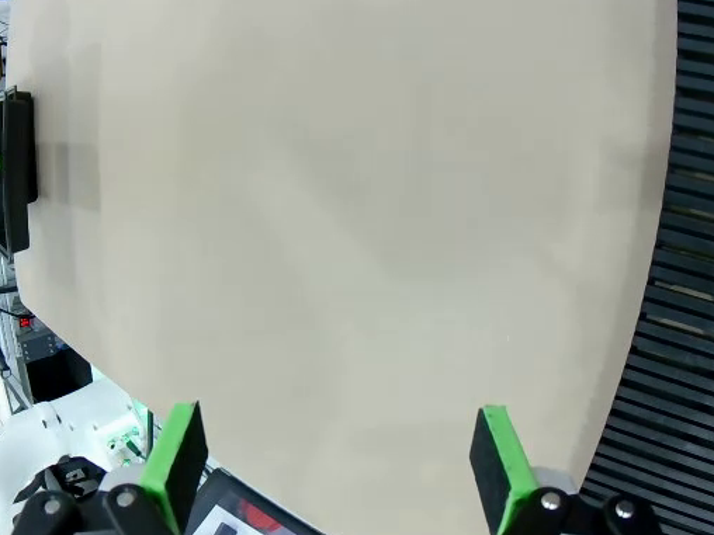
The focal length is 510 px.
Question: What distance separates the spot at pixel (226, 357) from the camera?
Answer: Approximately 16.0 inches

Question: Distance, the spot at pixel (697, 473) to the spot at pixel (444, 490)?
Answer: Approximately 6.3 inches

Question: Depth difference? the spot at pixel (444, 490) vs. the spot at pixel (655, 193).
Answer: Approximately 3.9 inches

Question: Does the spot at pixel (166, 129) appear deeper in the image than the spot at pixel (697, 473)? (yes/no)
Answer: Yes

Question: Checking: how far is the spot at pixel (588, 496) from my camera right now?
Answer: Approximately 8.7 inches

